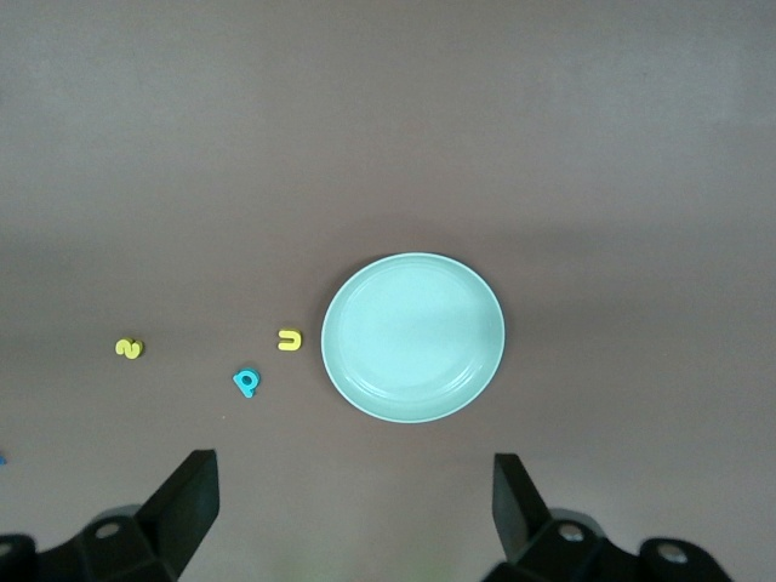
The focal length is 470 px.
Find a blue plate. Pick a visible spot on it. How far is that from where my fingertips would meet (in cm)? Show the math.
Where the fingertips would meet: at (360, 463), depth ≈ 16.4 cm
Blue plate: at (414, 326), depth ≈ 52.3 cm
Forward = object depth − fingertip depth = 52.3 − 16.4 = 35.9 cm
Right of the fingertips ≈ 3.6 cm
Down from the fingertips ≈ -2.2 cm
Distance = √(forward² + right² + down²) = √(35.9² + 3.6² + (-2.2)²) = 36.1 cm
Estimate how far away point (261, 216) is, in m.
0.480
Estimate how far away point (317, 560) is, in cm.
61.2
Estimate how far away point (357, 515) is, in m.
0.595
